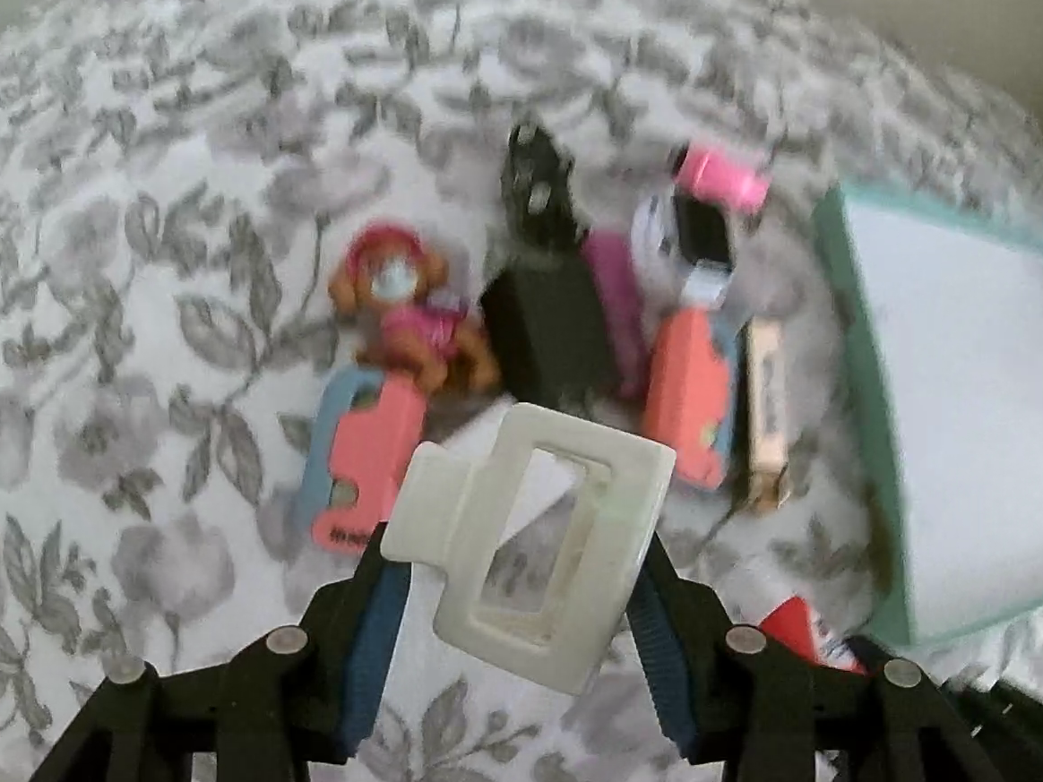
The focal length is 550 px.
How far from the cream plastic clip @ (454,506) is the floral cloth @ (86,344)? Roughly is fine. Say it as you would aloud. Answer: twenty-five centimetres
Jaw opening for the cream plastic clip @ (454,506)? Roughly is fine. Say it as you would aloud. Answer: five centimetres
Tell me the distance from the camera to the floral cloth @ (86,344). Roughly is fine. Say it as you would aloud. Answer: twenty-three centimetres
